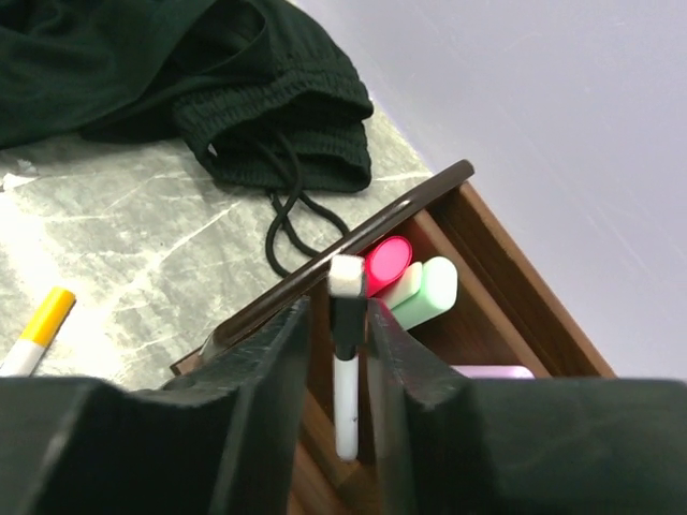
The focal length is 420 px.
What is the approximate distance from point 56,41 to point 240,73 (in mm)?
106

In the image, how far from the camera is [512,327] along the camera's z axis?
0.176 m

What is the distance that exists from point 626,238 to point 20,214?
1.306ft

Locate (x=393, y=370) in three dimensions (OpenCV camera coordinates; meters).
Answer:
(0.008, 0.023, 0.084)

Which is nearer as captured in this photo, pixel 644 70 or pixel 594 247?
pixel 644 70

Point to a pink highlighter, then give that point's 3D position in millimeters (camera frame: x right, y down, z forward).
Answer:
(386, 258), at (15, 1, 179)

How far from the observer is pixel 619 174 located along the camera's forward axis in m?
0.294

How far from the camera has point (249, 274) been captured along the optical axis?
0.279 metres

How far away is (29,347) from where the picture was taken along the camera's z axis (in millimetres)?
206

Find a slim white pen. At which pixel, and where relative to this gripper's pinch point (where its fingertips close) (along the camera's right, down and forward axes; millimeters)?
[346, 397], offset (4, 28, -11)

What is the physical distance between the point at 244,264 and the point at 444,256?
5.94 inches

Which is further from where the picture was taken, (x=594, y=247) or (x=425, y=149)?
(x=425, y=149)

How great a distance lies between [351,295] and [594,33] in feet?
0.836

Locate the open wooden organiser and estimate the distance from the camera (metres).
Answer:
[505, 290], 0.204 metres

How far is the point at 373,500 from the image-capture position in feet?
0.654

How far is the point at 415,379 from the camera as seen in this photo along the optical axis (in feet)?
0.258

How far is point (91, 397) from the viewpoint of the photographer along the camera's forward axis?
1.32 inches

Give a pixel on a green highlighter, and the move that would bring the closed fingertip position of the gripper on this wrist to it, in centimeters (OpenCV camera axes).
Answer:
(435, 288), offset (3.8, -0.5, 1.8)

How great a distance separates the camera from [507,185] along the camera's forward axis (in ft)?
1.169

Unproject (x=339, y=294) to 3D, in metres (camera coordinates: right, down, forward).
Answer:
(-0.004, 0.013, 0.136)
